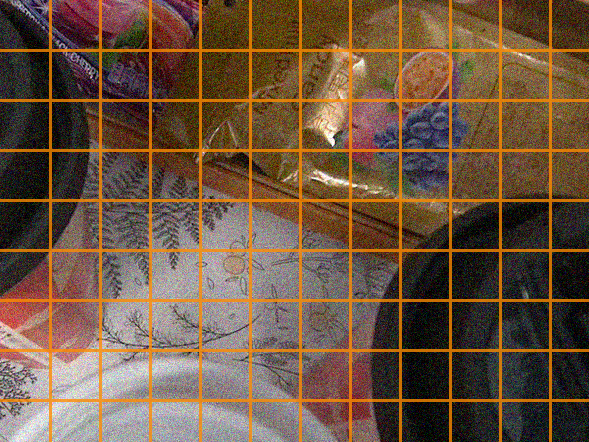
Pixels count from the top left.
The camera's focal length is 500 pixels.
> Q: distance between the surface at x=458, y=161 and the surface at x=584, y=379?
About 191 millimeters, straight-line.
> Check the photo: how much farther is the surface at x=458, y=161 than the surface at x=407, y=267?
Close to 163 millimeters.
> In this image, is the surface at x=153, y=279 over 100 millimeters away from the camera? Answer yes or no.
yes
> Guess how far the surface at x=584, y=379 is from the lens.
It's 111 millimeters away.
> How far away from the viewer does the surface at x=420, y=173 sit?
Estimated at 286 millimeters.
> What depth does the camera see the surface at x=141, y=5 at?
About 302 millimeters.
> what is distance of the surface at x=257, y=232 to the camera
307 millimeters.
